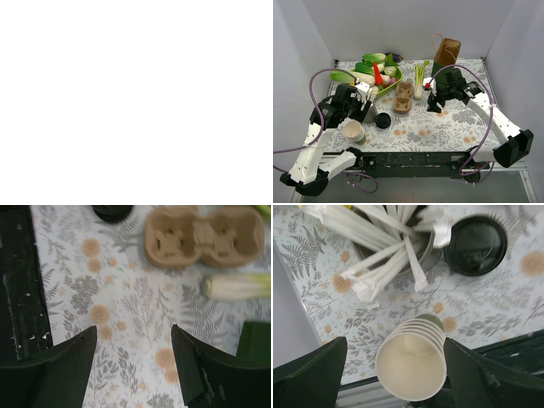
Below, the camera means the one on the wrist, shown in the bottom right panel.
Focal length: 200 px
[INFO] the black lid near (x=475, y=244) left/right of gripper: right
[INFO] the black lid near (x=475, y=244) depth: 31 centimeters
